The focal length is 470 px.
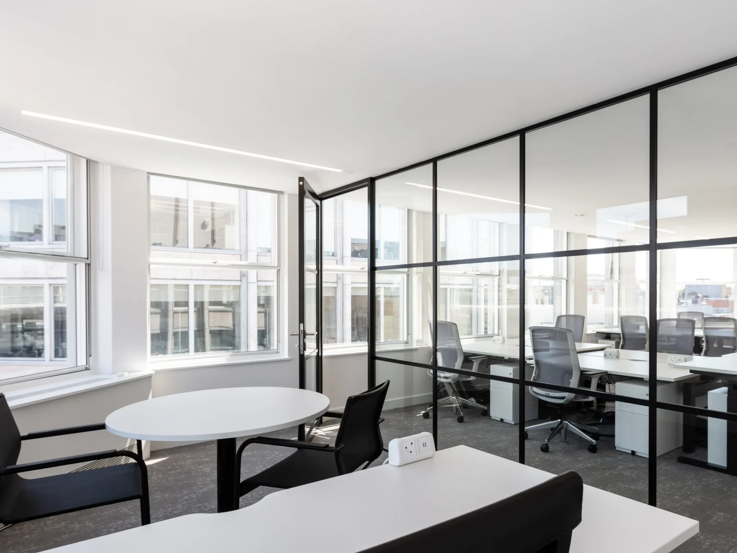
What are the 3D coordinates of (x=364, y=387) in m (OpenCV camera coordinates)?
(-0.02, 1.28, 5.41)

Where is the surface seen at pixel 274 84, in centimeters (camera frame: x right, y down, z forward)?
(-52, -111, 294)

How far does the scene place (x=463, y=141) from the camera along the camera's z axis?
3.81m

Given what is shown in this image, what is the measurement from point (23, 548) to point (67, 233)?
8.58 feet

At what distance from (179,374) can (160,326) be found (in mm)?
542

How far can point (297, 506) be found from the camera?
134 cm

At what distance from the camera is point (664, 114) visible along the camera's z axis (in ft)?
8.40

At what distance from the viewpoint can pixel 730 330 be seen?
2.25 m

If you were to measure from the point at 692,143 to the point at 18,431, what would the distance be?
398cm

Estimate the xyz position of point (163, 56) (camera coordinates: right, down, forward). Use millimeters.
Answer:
(-1025, -1119, 2669)

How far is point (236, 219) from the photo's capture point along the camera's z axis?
5.58 metres

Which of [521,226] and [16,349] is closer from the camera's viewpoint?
[521,226]

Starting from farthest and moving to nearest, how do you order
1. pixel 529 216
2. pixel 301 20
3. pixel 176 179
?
pixel 176 179 → pixel 529 216 → pixel 301 20

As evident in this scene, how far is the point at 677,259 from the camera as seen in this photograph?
96.8 inches

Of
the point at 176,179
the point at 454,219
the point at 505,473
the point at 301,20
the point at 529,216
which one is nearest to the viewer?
the point at 505,473

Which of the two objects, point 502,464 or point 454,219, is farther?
point 454,219

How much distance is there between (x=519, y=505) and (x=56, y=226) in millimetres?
4877

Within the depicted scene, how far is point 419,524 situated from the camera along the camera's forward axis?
47.1 inches

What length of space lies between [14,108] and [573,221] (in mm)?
3746

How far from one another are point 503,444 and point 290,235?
3447 millimetres

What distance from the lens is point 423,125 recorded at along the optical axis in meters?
3.50

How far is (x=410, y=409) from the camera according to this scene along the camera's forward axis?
4529 mm

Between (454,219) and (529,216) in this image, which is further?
(454,219)
